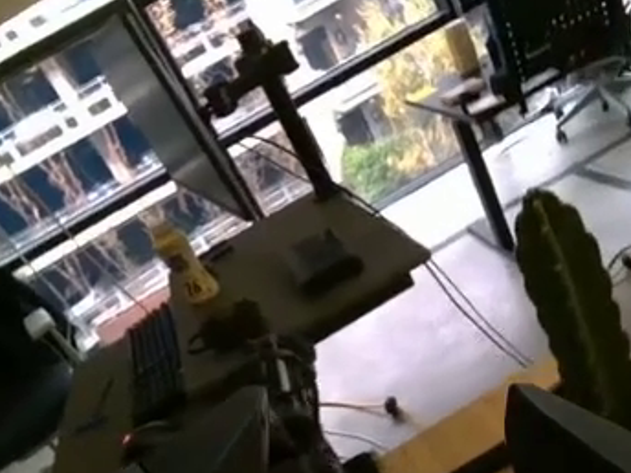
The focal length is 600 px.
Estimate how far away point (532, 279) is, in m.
0.516
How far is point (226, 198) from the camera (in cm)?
90.5
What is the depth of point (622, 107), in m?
3.326
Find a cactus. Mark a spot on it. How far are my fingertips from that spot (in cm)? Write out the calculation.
Where the fingertips would meet: pixel (398, 409), depth ≈ 10.9 cm
Cactus: pixel (558, 253), depth ≈ 49.1 cm
Forward = object depth − fingertip depth = 49.1 − 10.9 = 38.2 cm
Right of the fingertips ≈ 17.0 cm
Down from the fingertips ≈ -6.3 cm
Straight-line distance = √(forward² + right² + down²) = √(38.2² + 17.0² + (-6.3)²) = 42.3 cm
